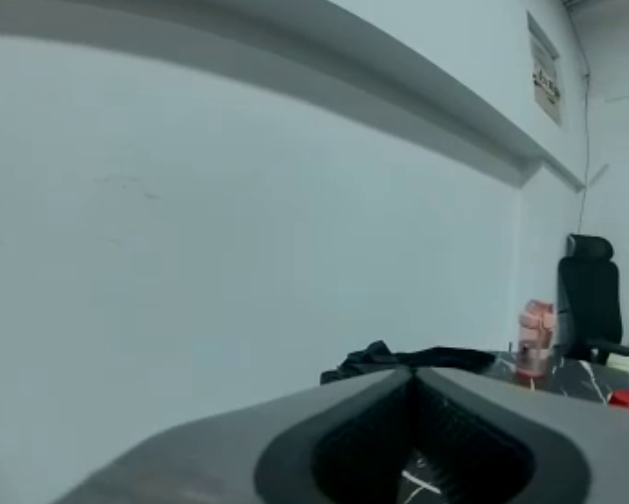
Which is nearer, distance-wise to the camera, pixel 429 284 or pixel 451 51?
pixel 451 51

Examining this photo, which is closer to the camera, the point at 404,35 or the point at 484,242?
the point at 404,35

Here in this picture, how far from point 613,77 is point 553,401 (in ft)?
7.511

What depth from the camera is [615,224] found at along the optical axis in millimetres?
976

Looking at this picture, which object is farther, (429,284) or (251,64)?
(429,284)

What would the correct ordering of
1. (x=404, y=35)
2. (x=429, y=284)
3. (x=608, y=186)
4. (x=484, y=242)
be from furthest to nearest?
(x=608, y=186) > (x=484, y=242) > (x=429, y=284) > (x=404, y=35)

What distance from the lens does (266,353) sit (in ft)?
2.055

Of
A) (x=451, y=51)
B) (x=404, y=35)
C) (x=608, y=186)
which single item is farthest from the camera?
(x=608, y=186)

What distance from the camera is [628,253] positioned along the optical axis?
2.988ft

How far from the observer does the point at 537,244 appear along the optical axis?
960 millimetres

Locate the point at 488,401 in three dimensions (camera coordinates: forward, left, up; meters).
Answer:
(0.068, -0.050, -0.048)

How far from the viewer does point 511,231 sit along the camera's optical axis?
100.4cm

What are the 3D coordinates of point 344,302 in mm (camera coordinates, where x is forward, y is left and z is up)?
(696, -72, -130)

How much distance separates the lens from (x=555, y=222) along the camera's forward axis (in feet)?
3.315

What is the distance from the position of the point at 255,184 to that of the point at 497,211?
938 mm

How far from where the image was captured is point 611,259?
3.282 ft

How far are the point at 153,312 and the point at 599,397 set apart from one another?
2.902ft

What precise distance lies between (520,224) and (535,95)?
24.82 inches

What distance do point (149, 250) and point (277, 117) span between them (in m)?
0.376

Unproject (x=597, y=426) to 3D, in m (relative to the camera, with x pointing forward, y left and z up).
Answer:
(0.039, -0.065, -0.048)

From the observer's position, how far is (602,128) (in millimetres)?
991

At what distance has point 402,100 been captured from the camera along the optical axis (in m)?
0.712

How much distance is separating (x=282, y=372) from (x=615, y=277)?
1.784 m
